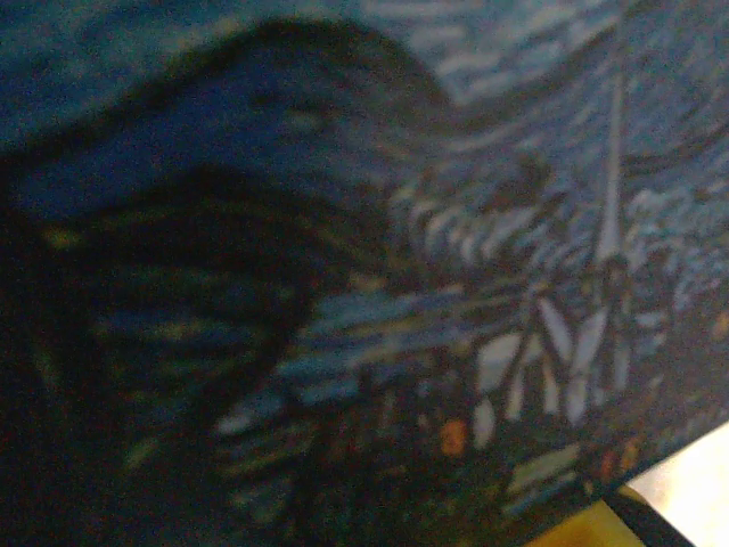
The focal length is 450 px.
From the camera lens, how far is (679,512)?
268mm

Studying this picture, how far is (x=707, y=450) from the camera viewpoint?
267mm

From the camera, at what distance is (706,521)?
294 mm

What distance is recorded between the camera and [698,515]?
0.286 meters

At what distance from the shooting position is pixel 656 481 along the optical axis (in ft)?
0.794

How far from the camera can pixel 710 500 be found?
0.289m
